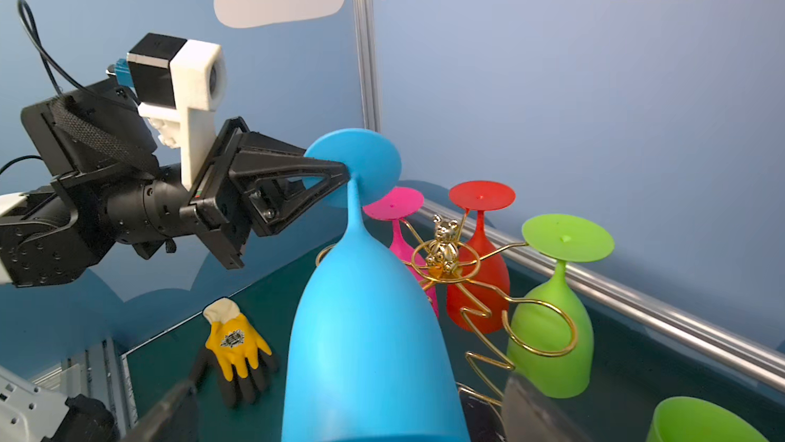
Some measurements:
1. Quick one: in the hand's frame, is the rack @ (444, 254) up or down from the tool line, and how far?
down: 0.119 metres
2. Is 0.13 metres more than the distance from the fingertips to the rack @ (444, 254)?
no
